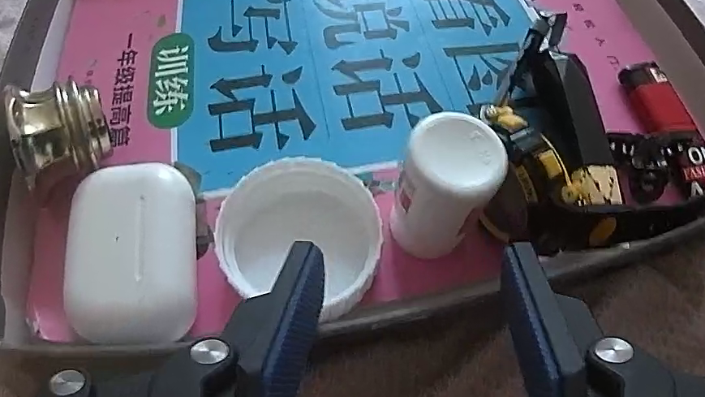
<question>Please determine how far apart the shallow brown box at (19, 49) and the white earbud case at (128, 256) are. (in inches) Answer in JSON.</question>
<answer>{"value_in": 4.2}</answer>
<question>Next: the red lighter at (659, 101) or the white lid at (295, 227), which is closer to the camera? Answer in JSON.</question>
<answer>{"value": "white lid"}</answer>
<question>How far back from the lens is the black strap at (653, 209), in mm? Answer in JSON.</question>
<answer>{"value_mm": 144}</answer>
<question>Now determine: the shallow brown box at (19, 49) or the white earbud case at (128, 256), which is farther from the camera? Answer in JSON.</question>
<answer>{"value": "shallow brown box"}</answer>
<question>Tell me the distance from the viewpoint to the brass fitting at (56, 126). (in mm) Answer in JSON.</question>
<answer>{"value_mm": 129}</answer>
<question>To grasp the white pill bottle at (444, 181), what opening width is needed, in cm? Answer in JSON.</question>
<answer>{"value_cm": 2.5}</answer>
